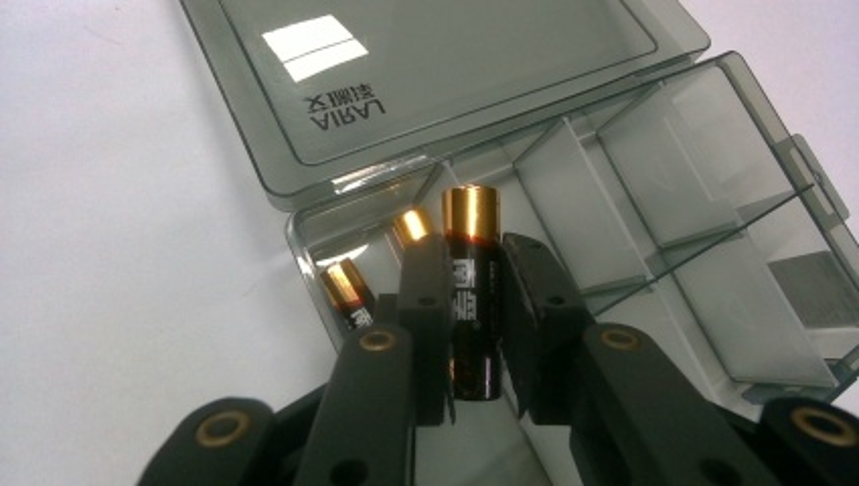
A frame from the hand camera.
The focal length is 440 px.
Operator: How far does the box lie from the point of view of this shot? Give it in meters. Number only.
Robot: 0.165
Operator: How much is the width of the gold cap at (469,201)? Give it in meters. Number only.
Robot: 0.012
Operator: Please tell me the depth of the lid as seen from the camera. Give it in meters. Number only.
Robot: 0.172
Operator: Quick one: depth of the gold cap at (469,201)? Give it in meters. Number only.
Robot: 0.094
